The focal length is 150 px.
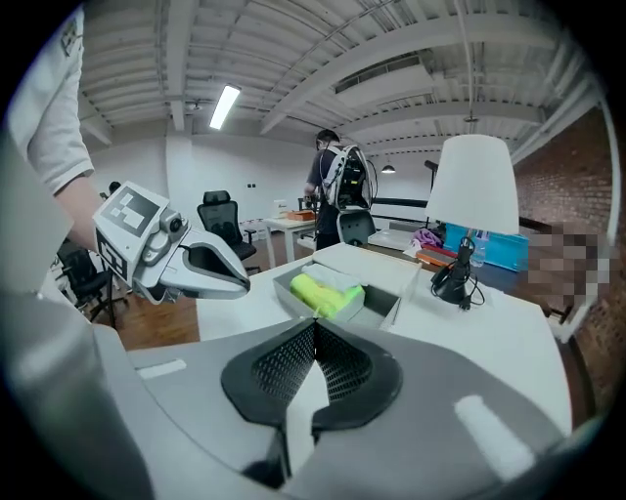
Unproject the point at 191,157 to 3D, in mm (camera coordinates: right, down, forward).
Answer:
(-2730, -1940, 2398)

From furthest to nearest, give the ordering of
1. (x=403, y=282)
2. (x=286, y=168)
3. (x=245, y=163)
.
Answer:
(x=286, y=168) → (x=245, y=163) → (x=403, y=282)

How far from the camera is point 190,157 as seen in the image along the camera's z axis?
93.96 inches

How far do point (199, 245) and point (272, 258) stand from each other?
5.793ft

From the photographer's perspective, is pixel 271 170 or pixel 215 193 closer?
pixel 215 193

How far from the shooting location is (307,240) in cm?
291.2

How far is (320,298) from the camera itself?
258 millimetres

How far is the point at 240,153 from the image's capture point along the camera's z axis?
9.957ft

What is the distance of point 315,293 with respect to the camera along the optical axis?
0.27 meters

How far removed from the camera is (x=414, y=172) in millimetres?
4350

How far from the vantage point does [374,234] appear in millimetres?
840

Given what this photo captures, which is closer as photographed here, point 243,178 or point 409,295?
point 409,295

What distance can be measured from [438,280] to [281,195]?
406.6 cm

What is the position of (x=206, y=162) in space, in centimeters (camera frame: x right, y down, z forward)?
(-244.6, -187.8, 264.1)

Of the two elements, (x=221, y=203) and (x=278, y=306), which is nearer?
(x=278, y=306)

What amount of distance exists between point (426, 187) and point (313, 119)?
13.833 ft

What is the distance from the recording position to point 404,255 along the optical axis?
22.96 inches

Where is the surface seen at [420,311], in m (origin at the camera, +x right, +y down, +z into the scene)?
(0.235, 0.147, 0.275)

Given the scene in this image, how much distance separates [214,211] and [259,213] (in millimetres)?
2026

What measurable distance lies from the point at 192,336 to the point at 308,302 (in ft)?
4.81

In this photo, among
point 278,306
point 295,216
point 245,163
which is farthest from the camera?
point 245,163

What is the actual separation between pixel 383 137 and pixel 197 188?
17.859ft

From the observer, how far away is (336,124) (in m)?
3.37
